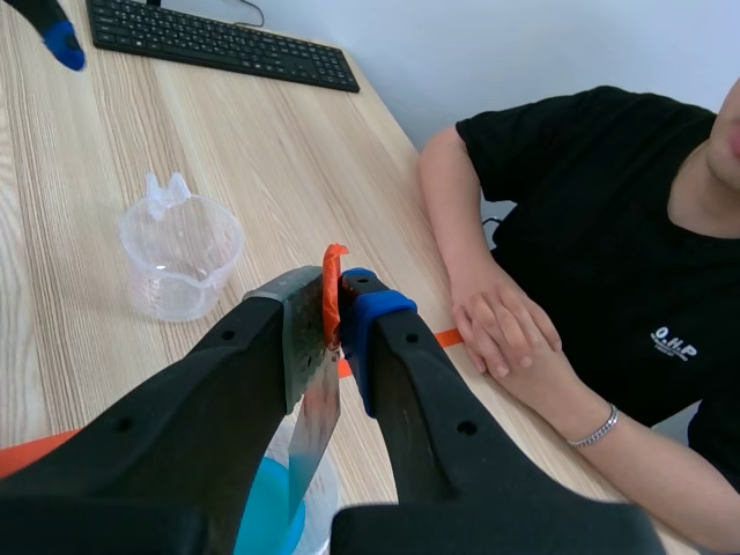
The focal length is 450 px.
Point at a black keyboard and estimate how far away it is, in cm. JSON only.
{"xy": [124, 26], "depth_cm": 61.8}
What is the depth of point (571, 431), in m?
0.498
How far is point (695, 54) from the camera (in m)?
0.709
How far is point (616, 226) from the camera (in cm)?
56.9
